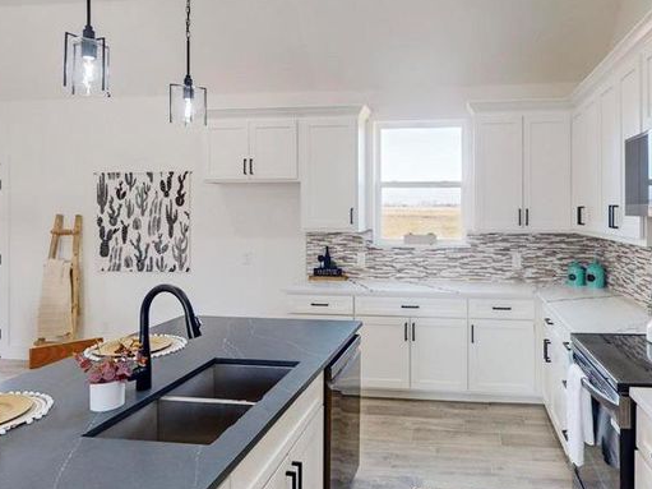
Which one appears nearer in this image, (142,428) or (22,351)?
(142,428)

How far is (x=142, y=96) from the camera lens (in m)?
5.00

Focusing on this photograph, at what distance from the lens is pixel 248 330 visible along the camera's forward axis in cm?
261

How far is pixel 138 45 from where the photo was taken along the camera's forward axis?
14.5 ft

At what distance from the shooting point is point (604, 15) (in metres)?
3.34

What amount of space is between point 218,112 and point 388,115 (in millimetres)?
1578

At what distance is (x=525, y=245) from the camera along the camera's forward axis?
419 cm

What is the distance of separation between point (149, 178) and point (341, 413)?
3.64 metres

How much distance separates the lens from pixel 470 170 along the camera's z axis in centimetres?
433

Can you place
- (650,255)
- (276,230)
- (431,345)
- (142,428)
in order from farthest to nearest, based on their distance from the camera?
(276,230) → (431,345) → (650,255) → (142,428)

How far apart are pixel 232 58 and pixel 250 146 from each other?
82 cm

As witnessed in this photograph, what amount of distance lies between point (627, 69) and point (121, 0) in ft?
12.7

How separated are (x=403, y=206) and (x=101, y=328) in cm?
342

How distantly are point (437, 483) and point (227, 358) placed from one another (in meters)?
1.57

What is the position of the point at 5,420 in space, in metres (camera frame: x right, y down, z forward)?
(-0.91, 0.50, 1.51)

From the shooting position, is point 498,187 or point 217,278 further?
point 217,278

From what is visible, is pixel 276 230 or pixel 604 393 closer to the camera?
pixel 604 393

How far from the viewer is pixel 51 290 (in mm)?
5202

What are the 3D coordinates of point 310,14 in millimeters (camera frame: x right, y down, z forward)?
(-110, -1890, 3783)

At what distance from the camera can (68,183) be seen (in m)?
5.32

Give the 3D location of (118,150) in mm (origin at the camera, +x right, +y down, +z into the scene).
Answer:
(-2143, -1013, 5148)

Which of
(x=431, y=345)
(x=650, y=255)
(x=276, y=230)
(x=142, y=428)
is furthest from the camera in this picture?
(x=276, y=230)

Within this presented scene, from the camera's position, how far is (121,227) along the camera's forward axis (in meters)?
5.18
